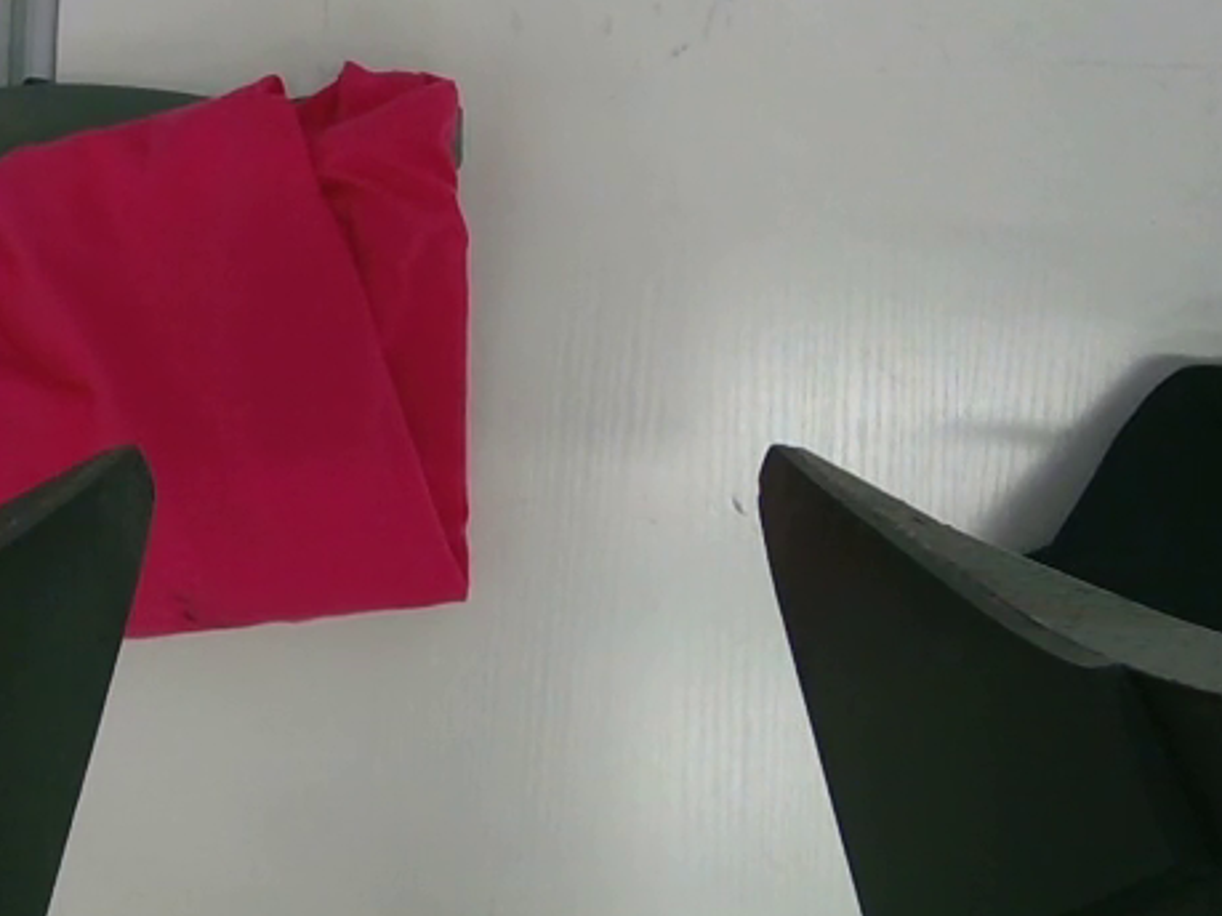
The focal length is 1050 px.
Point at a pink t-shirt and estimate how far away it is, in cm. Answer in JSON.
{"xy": [177, 347], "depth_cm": 37.9}
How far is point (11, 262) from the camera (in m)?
0.387
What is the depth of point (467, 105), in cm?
41.4
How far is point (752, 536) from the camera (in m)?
0.403
